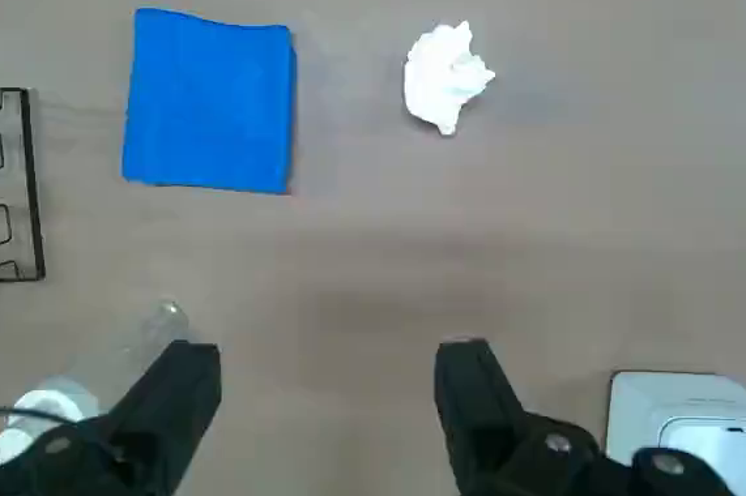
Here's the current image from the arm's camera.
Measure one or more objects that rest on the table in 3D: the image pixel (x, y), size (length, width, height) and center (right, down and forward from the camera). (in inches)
1. crumpled white paper: [440, 72], [4.4, 3.5, 0.7], [3.1, -7.6, 21.4] in
2. blue cloth: [210, 103], [7.2, 7.1, 1.2], [-7.0, -6.3, 21.4] in

